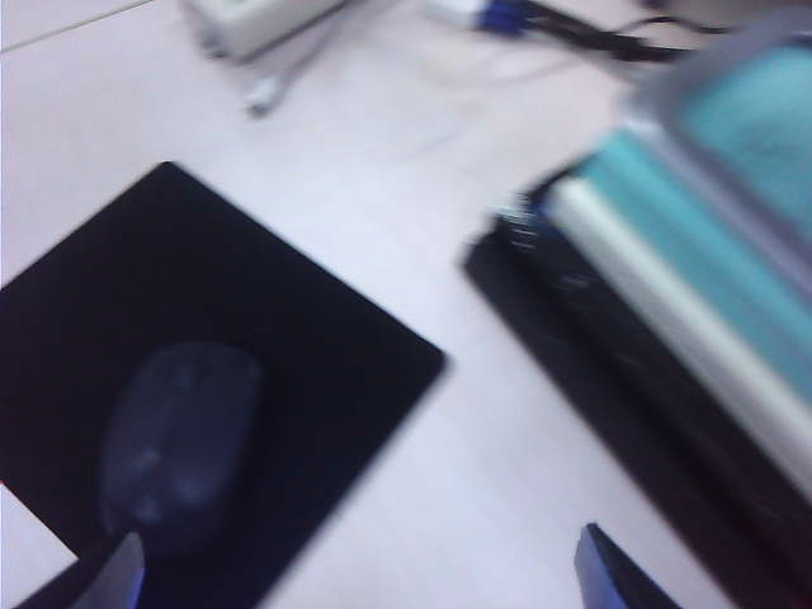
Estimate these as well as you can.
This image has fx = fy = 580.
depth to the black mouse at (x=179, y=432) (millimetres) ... 250
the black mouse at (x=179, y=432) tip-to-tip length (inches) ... 3.7
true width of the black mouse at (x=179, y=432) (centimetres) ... 6.0
